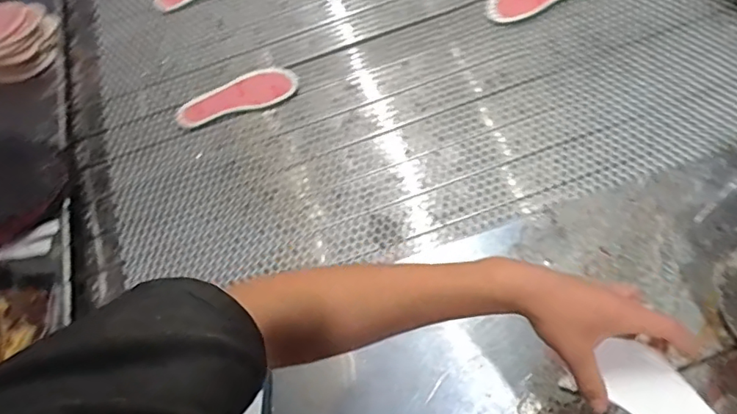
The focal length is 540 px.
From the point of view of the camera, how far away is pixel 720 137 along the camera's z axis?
2.687 ft

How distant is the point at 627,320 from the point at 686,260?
0.348m

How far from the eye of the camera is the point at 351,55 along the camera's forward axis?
1.008 meters

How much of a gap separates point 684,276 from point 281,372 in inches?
21.79

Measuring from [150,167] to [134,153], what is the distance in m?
0.045

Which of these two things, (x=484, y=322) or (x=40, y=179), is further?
(x=40, y=179)

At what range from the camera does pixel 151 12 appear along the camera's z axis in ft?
3.606

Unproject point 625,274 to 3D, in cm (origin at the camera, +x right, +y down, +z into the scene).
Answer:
(35.2, 9.2, 74.1)

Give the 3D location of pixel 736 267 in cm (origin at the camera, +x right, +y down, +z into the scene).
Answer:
(41.1, 6.7, 60.1)

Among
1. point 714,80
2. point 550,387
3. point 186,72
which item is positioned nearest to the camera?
point 550,387

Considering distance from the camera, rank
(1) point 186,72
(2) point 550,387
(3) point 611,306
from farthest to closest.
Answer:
(1) point 186,72
(2) point 550,387
(3) point 611,306

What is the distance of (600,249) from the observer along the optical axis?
760 millimetres

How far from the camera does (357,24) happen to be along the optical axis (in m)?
1.026

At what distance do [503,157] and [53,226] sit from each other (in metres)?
0.735

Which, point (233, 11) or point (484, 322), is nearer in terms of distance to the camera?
point (484, 322)

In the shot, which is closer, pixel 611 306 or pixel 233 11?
pixel 611 306

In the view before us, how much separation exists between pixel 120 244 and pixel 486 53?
2.339ft

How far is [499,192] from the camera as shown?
2.810ft

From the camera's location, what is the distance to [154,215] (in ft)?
3.085

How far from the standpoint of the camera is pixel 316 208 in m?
0.895

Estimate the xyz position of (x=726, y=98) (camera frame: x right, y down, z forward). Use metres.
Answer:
(0.567, -0.172, 0.842)

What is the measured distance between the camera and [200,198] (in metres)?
0.921

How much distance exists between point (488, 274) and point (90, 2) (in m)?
1.052
